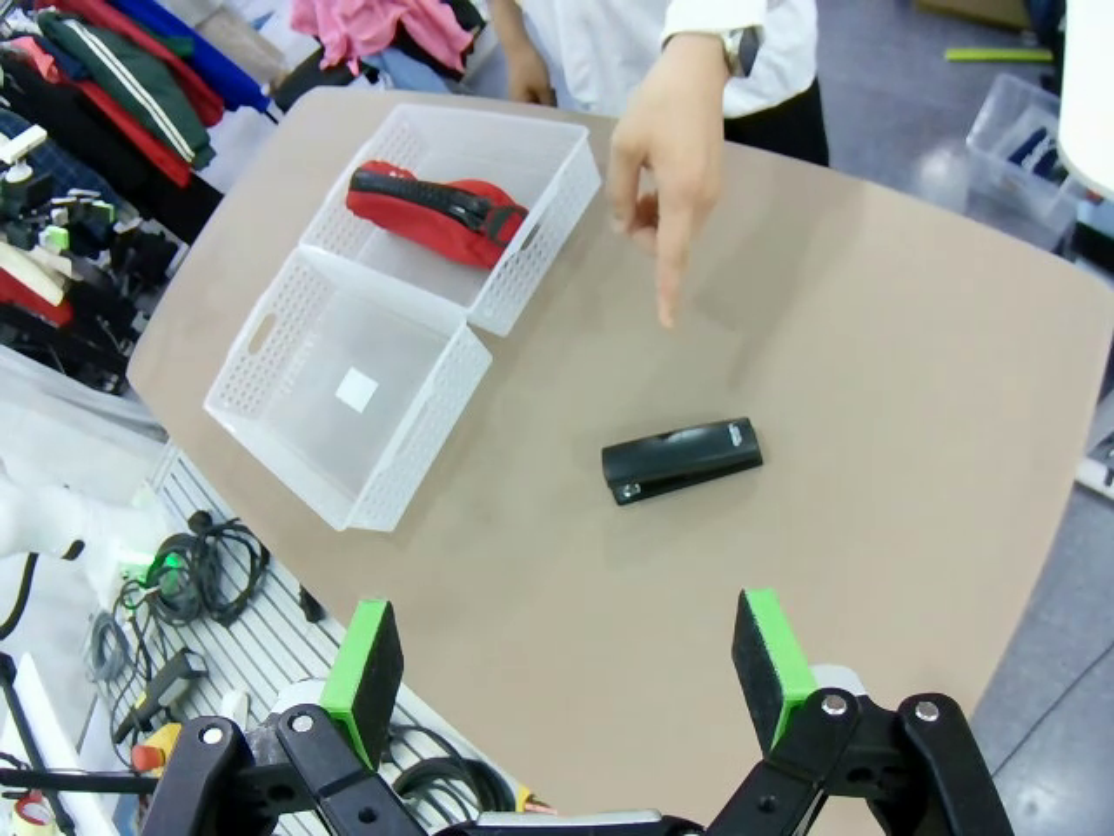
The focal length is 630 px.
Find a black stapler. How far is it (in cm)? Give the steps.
Location: (683, 460)
Opposite edges: (604, 479), (756, 435)
Span in the image = √((756 − 604)² + (479 − 435)²) = 158 px
Real span ≈ 11.5 cm
Distance from the camera = focal length × real span ÷ span in the image = 630 × 11.5 ÷ 158 = 45.9 cm
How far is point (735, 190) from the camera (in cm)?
54.9
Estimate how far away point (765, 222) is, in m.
0.527
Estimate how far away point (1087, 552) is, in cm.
100.2
